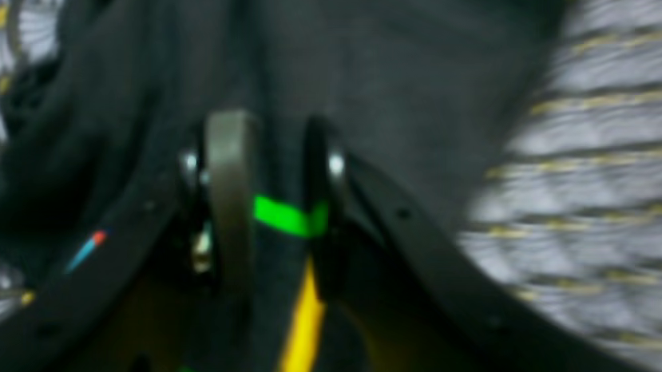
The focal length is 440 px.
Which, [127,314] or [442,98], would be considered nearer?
[127,314]

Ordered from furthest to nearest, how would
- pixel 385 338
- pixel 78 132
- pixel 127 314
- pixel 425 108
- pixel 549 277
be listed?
pixel 549 277 → pixel 425 108 → pixel 78 132 → pixel 385 338 → pixel 127 314

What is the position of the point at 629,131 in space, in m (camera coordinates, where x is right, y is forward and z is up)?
(0.134, 0.215, 0.025)

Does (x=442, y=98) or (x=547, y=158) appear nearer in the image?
(x=442, y=98)

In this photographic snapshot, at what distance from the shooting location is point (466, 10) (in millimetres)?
183

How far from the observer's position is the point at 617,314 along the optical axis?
8.33 inches

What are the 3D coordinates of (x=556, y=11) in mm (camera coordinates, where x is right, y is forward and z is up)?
(97, 202, 76)

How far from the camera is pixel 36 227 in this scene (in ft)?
0.462

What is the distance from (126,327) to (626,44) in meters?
0.241

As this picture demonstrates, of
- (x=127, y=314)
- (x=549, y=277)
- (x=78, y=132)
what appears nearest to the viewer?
(x=127, y=314)

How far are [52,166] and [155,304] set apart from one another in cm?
9.0

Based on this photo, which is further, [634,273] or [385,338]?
[634,273]

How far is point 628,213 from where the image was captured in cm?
21.4

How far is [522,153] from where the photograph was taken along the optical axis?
0.656ft

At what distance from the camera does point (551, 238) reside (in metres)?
0.203

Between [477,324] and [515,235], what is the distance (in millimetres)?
150

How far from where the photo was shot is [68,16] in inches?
6.15

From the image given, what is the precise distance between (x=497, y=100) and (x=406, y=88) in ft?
0.130

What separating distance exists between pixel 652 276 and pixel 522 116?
0.096 metres

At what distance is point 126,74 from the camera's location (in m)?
0.141

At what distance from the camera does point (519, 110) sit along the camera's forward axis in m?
0.199

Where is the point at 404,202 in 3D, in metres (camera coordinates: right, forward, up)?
(0.014, 0.087, -0.003)

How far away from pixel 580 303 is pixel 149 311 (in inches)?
7.71
